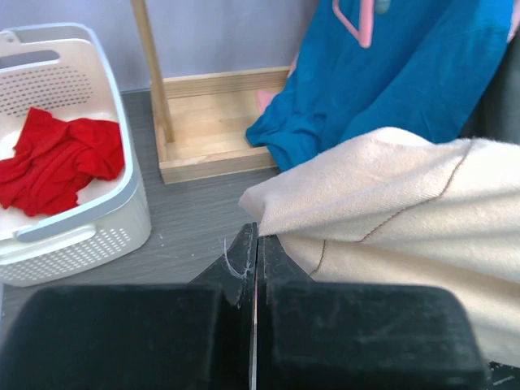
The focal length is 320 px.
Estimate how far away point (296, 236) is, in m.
0.131
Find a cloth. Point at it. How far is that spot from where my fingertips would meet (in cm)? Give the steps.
Where the fingertips would meet: pixel (255, 232), depth ≈ 14.9 cm
Cloth: pixel (60, 154), depth ≈ 53.5 cm
Forward = object depth − fingertip depth = 53.5 − 14.9 = 38.6 cm
Right of the fingertips ≈ -33.7 cm
Down from the fingertips ≈ -8.7 cm
Total distance = √(forward² + right² + down²) = √(38.6² + (-33.7)² + (-8.7)²) = 52.0 cm
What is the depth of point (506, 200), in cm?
9.9
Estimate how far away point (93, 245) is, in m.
0.453
